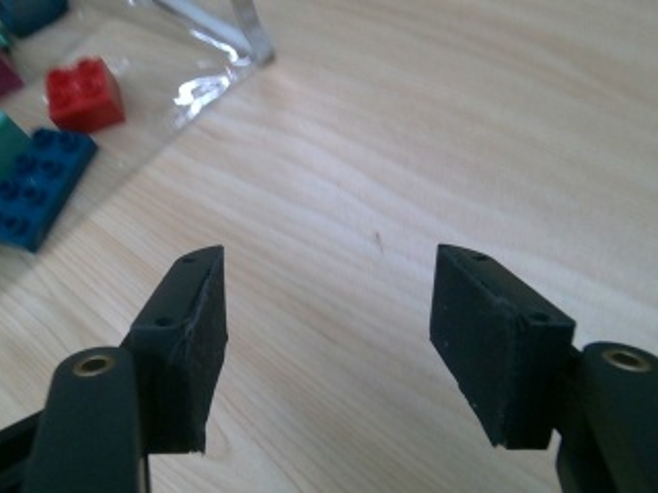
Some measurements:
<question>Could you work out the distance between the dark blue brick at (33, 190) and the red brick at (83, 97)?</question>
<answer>Around 5.2 cm, point to point.</answer>
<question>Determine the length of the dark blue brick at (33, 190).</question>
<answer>6.3 cm end to end.</answer>
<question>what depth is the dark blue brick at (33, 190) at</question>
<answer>Depth: 20.9 cm.</answer>
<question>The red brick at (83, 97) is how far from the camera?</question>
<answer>About 22.1 cm from the camera.</answer>
